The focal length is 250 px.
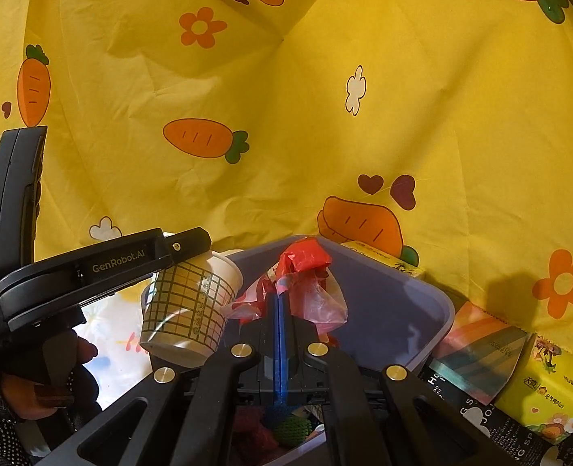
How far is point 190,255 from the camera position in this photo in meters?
0.154

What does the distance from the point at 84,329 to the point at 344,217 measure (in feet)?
1.471

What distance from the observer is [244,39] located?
1.155 feet

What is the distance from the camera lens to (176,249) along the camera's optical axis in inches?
5.56

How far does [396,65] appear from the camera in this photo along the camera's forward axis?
227mm

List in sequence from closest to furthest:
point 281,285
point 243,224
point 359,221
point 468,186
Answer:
point 281,285
point 468,186
point 359,221
point 243,224

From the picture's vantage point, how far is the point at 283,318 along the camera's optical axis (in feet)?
0.326

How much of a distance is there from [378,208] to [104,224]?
18.02 inches

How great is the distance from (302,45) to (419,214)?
1.103 feet

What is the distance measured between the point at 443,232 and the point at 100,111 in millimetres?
599

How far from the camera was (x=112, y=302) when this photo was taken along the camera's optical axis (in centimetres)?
30.9

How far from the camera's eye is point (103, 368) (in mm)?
212

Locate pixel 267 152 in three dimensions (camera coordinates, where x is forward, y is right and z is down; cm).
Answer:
(48.3, -3.7, -16.2)

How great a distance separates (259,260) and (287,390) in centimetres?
25.2

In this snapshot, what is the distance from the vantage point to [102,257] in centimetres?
7.9

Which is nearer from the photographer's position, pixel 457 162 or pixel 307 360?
pixel 307 360

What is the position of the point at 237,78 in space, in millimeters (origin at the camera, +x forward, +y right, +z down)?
(399, -88, -291)

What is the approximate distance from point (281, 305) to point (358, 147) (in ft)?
0.900

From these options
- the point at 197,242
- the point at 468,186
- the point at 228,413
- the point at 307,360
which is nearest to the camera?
the point at 228,413

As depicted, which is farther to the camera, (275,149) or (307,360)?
(275,149)

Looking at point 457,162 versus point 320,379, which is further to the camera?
point 457,162

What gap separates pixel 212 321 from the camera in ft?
0.473

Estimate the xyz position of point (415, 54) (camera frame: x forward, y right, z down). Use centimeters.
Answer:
(20.0, 14.6, -20.0)
